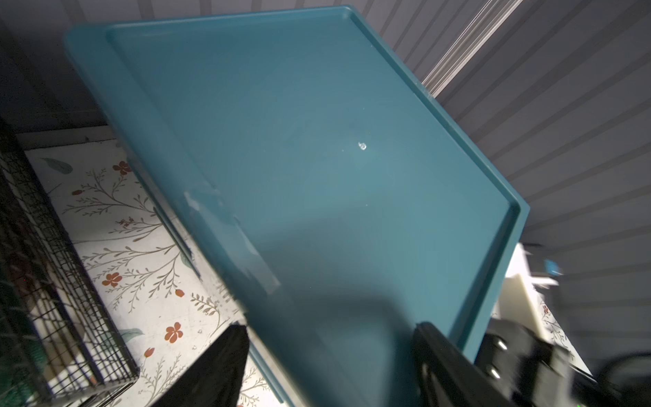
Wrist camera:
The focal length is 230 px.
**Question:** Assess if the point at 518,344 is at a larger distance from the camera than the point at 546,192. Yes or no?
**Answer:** No

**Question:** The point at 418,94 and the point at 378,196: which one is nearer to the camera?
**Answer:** The point at 378,196

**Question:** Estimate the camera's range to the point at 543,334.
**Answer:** ~17.5 centimeters

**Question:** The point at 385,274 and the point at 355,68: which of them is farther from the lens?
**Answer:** The point at 355,68

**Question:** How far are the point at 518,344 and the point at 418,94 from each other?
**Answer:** ~18.9 centimeters

